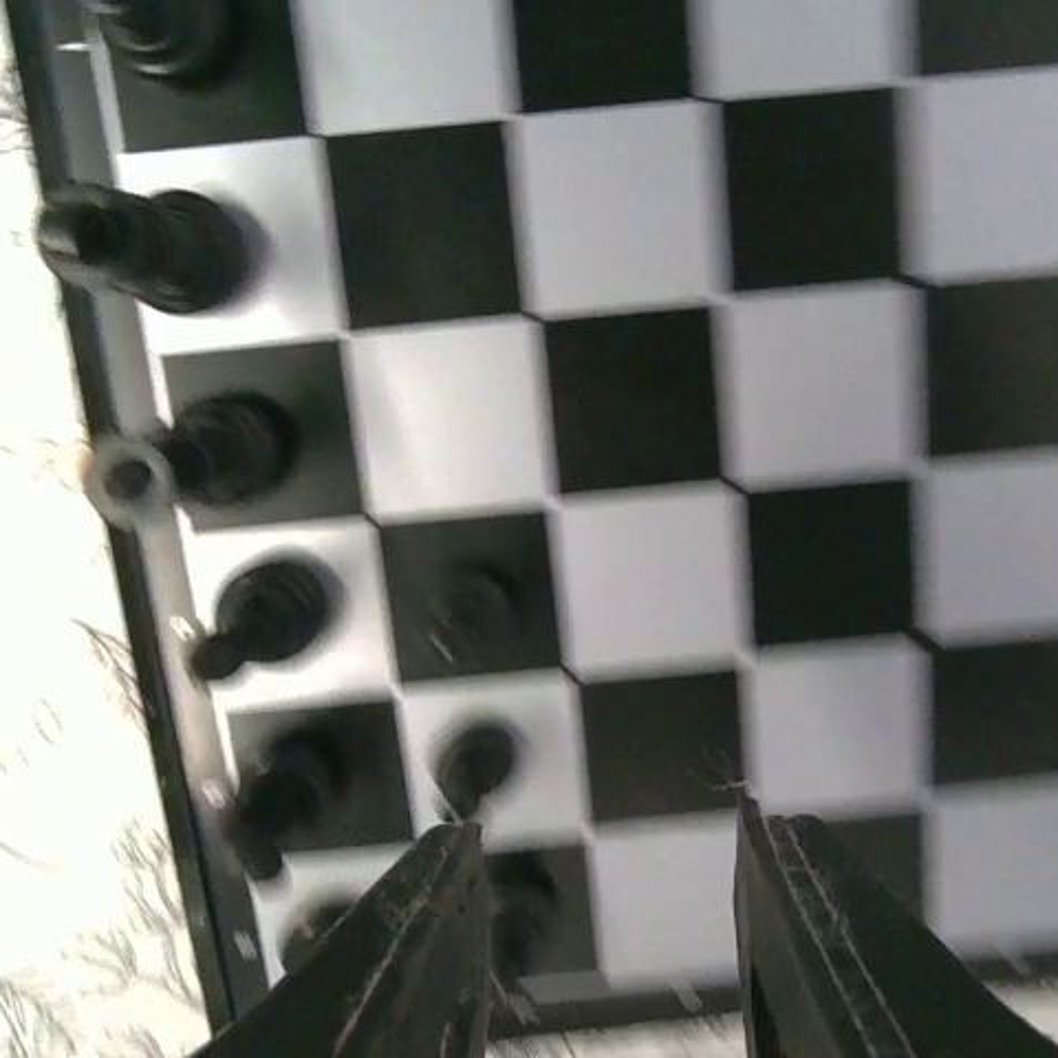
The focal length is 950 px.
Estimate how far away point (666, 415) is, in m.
0.162
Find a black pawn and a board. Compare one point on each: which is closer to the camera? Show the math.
Black pawn: at (153, 247), depth ~ 13.3 cm
Board: at (776, 309), depth ~ 15.9 cm
Compare the depths: 13.3 < 15.9
Closer to the camera: black pawn
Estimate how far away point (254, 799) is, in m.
0.152
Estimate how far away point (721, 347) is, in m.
0.160
